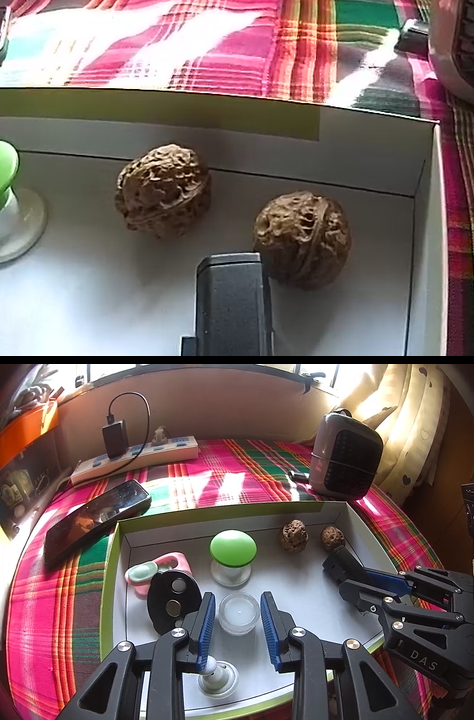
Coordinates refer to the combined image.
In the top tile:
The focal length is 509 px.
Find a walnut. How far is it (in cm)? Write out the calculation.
Location: (303, 238)
Edges: (253, 224), (348, 253)
Apparent span = √((348 − 253)² + (253 − 224)²) = 99 px
Real span ≈ 2.8 cm
Depth = focal length × real span ÷ apparent span = 509 × 2.8 ÷ 99 = 14.4 cm
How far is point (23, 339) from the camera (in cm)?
15.2
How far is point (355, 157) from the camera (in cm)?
16.2
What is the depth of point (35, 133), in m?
0.193
